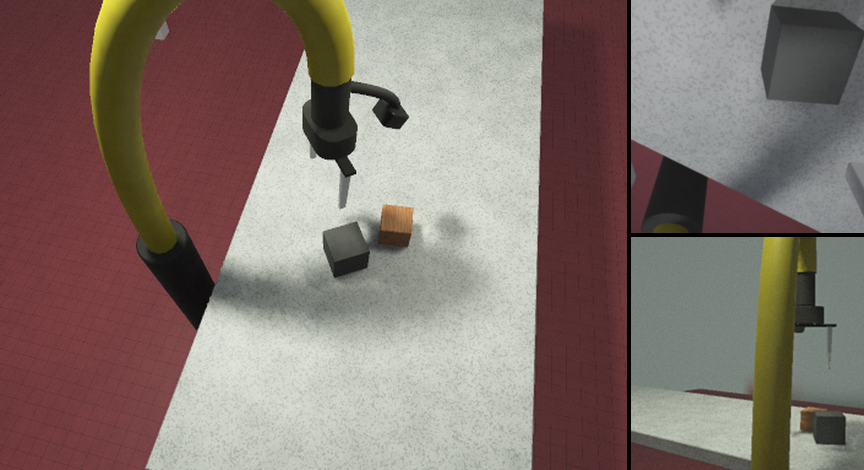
Quick one: depth of the block @ 809,54 in centimetres? 19.0 centimetres
Tell me which of pixel 664,221 and pixel 714,50 is more distant from the lens. pixel 664,221
What's farther from the viewpoint: pixel 732,158 or pixel 665,109? pixel 732,158
What's the distance to pixel 726,161 from the camera position in centimetres? 32.8 centimetres
How much is the distance from the block @ 809,54 to pixel 856,143 in centimetres? 17.5 centimetres
